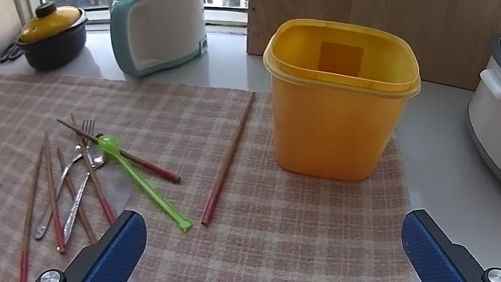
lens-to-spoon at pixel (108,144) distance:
13.1 inches
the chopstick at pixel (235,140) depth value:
14.7 inches
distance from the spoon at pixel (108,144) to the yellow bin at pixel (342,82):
11.0 inches
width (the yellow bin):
4.6 inches
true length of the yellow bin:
6.7 inches
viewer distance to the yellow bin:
9.4 inches
